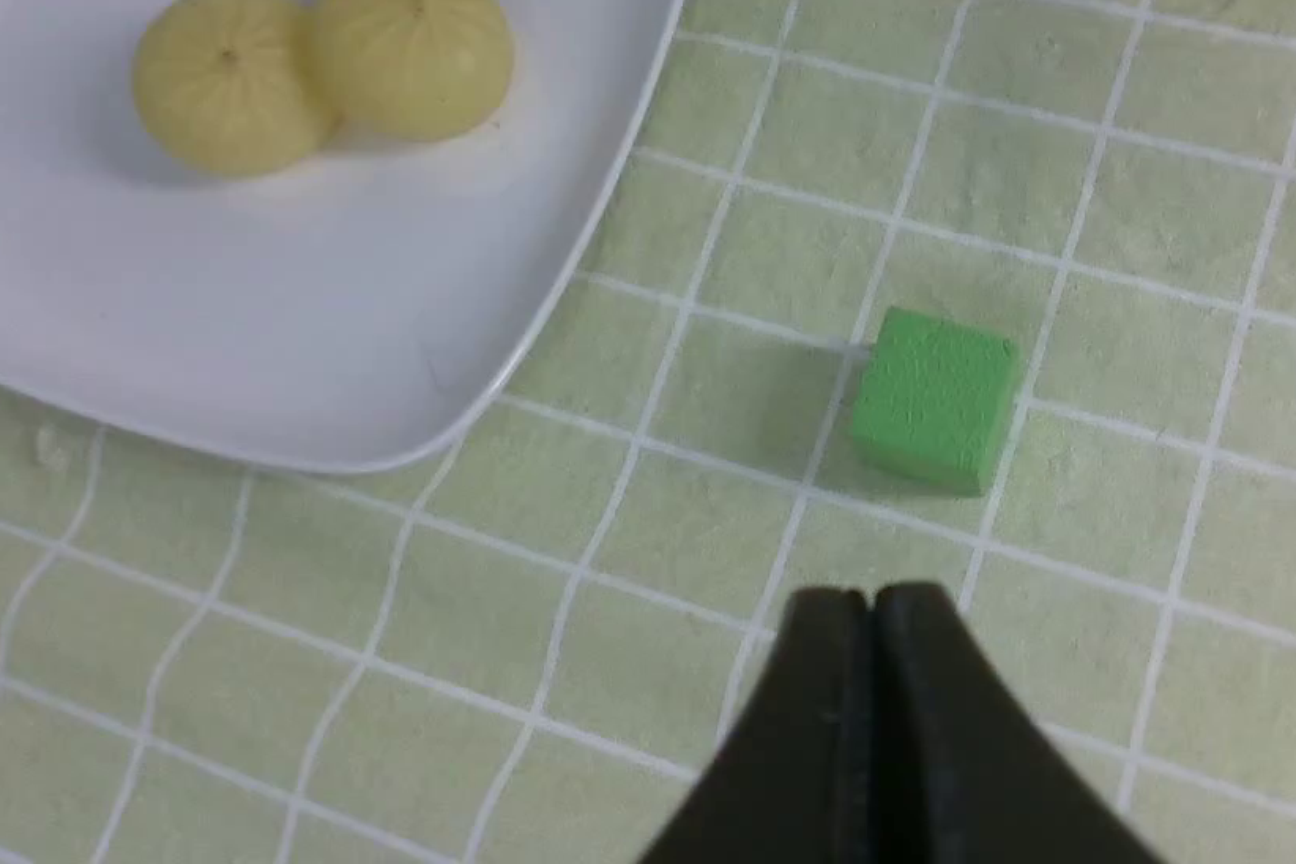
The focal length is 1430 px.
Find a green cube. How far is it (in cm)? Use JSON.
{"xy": [927, 428], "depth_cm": 34.5}
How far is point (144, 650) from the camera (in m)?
0.391
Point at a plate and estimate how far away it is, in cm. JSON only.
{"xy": [290, 317], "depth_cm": 41.4}
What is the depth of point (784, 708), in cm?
9.3
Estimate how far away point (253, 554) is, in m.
0.396
